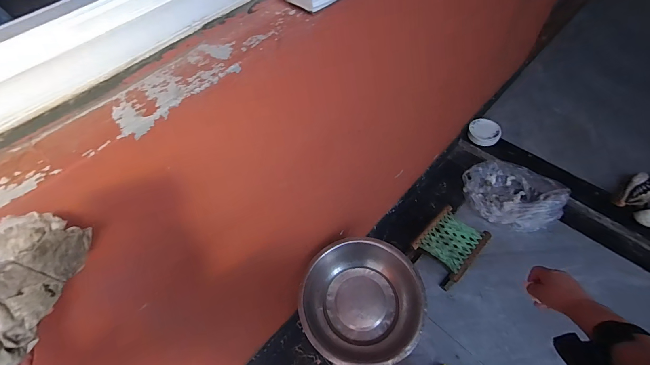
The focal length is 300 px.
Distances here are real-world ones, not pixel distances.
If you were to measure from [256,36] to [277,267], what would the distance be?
96.4 cm

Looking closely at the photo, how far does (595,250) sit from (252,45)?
1681 millimetres

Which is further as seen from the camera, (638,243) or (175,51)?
(638,243)

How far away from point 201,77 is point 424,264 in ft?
4.214

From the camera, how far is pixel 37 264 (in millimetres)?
229

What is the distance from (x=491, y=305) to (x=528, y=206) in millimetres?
492

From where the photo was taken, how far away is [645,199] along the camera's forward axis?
1356 millimetres

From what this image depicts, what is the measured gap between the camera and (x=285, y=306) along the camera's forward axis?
1241 millimetres

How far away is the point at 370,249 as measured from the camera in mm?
941

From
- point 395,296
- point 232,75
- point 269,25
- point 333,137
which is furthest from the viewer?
point 333,137

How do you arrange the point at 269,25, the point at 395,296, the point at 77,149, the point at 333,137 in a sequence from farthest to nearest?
the point at 333,137 > the point at 395,296 > the point at 269,25 > the point at 77,149

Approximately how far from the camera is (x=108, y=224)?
0.387m

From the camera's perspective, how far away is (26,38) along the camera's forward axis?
354 mm

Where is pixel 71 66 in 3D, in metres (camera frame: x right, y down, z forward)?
(-0.305, -0.140, 0.365)

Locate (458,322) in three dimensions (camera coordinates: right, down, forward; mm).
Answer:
(552, 578, 1254)

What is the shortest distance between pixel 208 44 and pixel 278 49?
3.98 inches

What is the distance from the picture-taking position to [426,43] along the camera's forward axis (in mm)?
1362

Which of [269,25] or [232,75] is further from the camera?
[269,25]

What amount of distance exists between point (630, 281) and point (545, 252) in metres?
0.300

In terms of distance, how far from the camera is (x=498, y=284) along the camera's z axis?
132.3 cm

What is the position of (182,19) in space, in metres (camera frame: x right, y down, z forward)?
(-0.193, -0.223, 0.414)

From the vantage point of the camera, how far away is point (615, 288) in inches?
49.96

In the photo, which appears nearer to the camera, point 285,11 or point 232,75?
point 232,75
